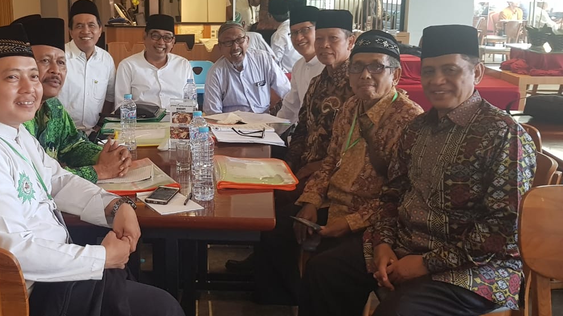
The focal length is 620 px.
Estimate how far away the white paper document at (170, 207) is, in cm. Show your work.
Edges: (137, 194), (204, 208)
Actual size ≈ 19.6 cm
Size in pixels = √((204 − 137)² + (208 − 194)²) = 68 px
Distance from the camera = focal length × actual size / size in pixels = 620 × 19.6 / 68 = 178.7 cm
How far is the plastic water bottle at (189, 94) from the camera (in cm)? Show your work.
Edges: (191, 78), (194, 110)
Actual size ≈ 18.3 cm
Size in pixels = √((194 − 191)² + (110 − 78)²) = 32 px
Distance from the camera = focal length × actual size / size in pixels = 620 × 18.3 / 32 = 354.6 cm
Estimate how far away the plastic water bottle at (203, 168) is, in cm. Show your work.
Edges: (201, 126), (203, 201)
Actual size ≈ 25.6 cm
Size in pixels = √((203 − 201)² + (201 − 126)²) = 75 px
Distance from the camera = focal length × actual size / size in pixels = 620 × 25.6 / 75 = 211.6 cm
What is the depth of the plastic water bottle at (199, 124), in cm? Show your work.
Edges: (199, 110), (198, 138)
Actual size ≈ 11.1 cm
Size in pixels = √((199 − 198)² + (138 − 110)²) = 28 px
Distance from the camera = focal length × actual size / size in pixels = 620 × 11.1 / 28 = 245.8 cm
